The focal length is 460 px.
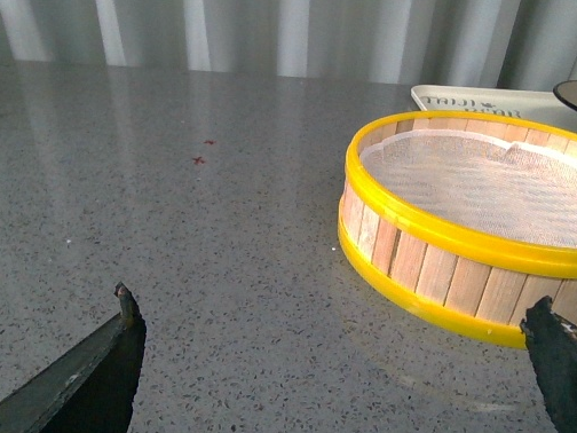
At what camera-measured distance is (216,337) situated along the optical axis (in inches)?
10.09

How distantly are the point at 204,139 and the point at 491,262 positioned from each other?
359mm

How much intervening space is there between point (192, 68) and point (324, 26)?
0.747 ft

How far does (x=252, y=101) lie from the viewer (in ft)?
2.122

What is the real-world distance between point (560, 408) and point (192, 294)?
230 millimetres

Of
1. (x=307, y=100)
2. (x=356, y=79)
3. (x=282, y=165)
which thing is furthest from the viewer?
(x=356, y=79)

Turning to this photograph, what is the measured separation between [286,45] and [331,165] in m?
0.348

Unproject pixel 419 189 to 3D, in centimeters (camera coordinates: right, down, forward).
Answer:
(10.4, -2.1, 36.3)

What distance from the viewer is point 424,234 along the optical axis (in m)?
0.253

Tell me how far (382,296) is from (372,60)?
0.552m

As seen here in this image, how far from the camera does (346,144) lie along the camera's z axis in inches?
20.13

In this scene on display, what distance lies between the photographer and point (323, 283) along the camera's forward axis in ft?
0.990

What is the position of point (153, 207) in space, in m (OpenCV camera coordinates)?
(-0.111, -0.007, 0.379)

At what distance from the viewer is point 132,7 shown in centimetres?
71.5

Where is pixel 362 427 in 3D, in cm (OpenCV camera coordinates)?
(3.5, 9.9, 21.0)

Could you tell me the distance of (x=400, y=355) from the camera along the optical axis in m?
0.250

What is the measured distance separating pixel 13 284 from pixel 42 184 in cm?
14.2

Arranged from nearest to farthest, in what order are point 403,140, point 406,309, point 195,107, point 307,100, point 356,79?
1. point 406,309
2. point 403,140
3. point 195,107
4. point 307,100
5. point 356,79

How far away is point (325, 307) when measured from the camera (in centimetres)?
28.2

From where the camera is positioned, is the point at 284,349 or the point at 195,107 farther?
the point at 195,107

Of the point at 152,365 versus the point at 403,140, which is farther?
the point at 403,140

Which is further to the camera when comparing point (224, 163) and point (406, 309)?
point (224, 163)

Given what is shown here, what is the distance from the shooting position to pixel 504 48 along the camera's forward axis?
0.708m
